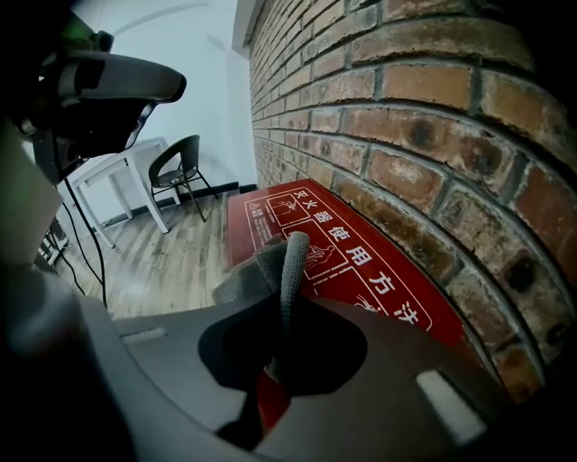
Find the distance between the surface at (295, 215) and the camera. (in cm) Answer in JSON.
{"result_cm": 20.1}
Depth of the surface at (239, 169) from the viewer? (in cm) Answer in JSON.
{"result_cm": 128.5}
Find which of the surface at (165, 207) and the surface at (299, 215) lies farther from the camera. Answer in JSON.
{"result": "surface at (165, 207)"}
I need the actual distance from the surface at (190, 137) to the surface at (299, 215), not the on-screen one. (in cm) Answer in JSON.
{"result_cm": 113.3}
Depth check: which is nearer the camera, the surface at (190, 137) or the surface at (223, 151)? Answer in JSON.
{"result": "surface at (190, 137)"}
The surface at (165, 207) from the surface at (223, 151), distance? (in cm) Answer in JSON.
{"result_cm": 95.9}
